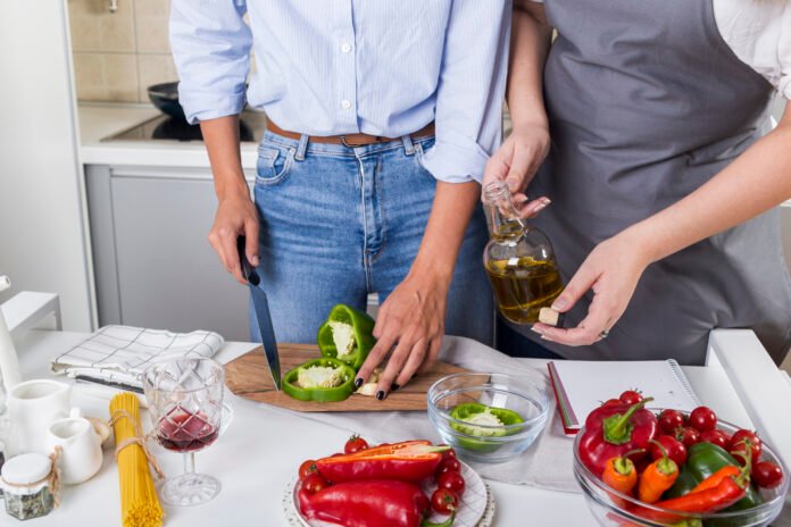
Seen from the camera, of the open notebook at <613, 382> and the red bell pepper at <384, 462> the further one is the open notebook.
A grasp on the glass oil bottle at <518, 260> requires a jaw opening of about 10 cm.
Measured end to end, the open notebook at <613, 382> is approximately 20 cm.
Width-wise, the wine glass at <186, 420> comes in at 9 cm.
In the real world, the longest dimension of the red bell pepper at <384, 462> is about 17 cm.
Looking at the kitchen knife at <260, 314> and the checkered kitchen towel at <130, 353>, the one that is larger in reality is the checkered kitchen towel.
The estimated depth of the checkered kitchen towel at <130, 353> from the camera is 221 cm.
